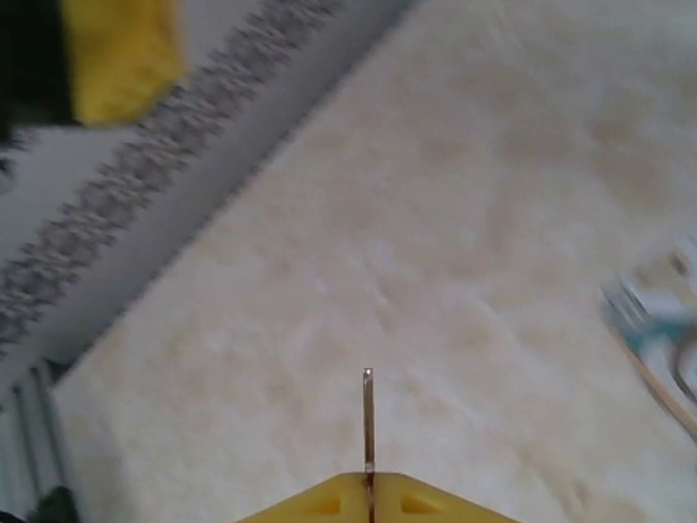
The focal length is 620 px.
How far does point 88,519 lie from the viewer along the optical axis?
1.691ft

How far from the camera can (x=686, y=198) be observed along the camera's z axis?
0.379 meters

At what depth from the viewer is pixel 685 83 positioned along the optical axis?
432 millimetres

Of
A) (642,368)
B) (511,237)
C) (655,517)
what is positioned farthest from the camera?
(511,237)

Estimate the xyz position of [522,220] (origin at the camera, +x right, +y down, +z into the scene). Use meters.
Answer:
(0.126, -0.030, 0.444)

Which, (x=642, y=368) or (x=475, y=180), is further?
(x=475, y=180)

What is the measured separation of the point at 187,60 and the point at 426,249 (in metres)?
0.386

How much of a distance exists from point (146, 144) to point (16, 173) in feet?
0.445

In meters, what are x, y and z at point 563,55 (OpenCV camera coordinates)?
(0.184, -0.177, 0.526)

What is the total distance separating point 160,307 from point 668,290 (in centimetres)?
50.9

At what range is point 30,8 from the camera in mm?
222

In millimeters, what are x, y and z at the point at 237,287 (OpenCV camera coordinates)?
(-106, 25, 592)

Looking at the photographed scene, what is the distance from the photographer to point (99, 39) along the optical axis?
202 mm

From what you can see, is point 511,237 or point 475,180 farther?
point 475,180

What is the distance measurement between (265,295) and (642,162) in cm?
32.8

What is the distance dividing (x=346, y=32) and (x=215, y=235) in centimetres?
31.2

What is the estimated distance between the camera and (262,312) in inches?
21.61

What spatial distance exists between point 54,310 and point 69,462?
0.206 m

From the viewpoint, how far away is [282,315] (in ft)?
1.741

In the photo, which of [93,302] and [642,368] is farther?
[93,302]

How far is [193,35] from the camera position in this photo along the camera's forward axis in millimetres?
686

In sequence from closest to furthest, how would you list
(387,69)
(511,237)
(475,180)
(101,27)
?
1. (101,27)
2. (511,237)
3. (475,180)
4. (387,69)

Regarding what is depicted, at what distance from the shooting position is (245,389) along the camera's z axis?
1.647 ft
